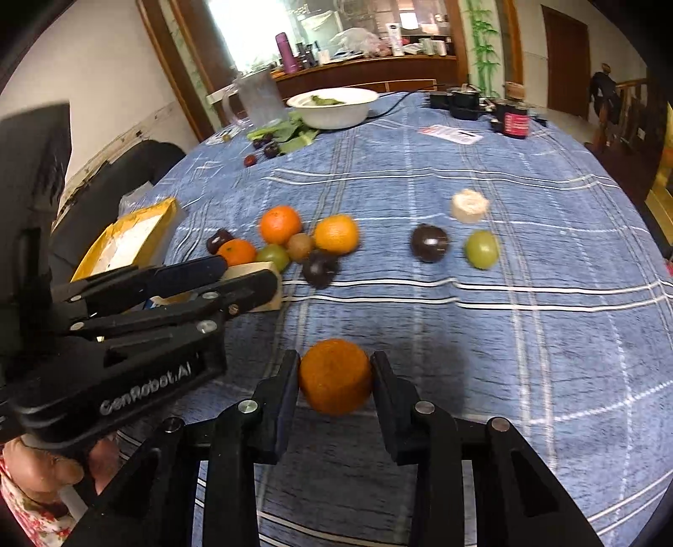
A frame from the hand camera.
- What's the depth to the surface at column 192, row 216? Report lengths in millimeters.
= 269
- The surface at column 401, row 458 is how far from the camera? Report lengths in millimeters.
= 63
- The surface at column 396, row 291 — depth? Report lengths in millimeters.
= 161
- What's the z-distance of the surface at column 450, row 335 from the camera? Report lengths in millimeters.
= 134
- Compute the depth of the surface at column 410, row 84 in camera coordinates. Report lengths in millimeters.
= 763
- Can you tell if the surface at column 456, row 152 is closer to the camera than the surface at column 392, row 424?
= No
